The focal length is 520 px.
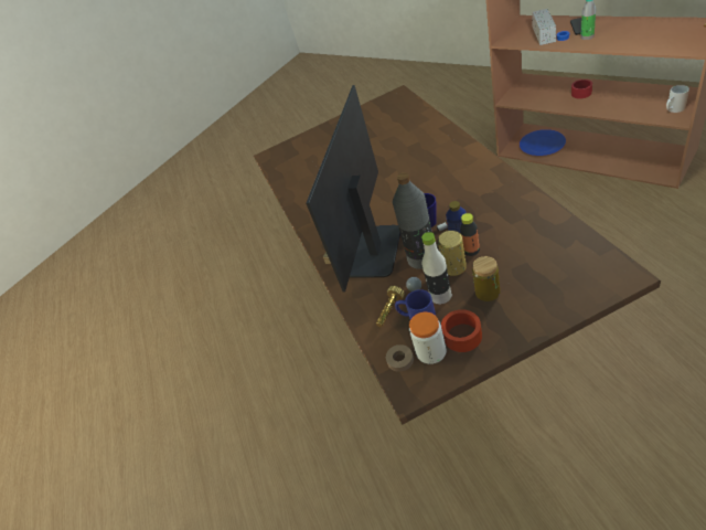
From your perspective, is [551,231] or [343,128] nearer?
[343,128]

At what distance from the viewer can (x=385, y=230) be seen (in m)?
1.681

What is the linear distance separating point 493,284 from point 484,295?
0.045m

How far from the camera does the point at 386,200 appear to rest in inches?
70.78

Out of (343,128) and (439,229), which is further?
(439,229)

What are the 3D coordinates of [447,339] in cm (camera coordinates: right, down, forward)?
(23.6, 18.6, 130.7)

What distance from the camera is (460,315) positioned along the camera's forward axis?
1.346 m

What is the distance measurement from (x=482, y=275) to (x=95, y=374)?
205.3 centimetres

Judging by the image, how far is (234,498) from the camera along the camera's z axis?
6.282 feet

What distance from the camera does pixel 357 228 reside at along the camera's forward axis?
151.3cm

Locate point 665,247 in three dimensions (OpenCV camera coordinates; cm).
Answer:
(129.3, -7.1, 218.9)

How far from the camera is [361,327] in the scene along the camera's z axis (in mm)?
1450

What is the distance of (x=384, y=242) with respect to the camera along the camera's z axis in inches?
64.73

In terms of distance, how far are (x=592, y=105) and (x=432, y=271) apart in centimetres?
161.2

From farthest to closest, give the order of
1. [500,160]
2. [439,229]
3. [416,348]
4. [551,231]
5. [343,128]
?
[500,160]
[439,229]
[551,231]
[343,128]
[416,348]

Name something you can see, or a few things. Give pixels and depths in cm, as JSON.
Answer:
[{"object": "bottle", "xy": [412, 219], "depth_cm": 140.2}, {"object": "can", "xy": [452, 252], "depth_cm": 141.8}, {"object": "jar", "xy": [427, 337], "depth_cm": 123.4}]

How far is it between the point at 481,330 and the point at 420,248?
296mm

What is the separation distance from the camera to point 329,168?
51.36 inches
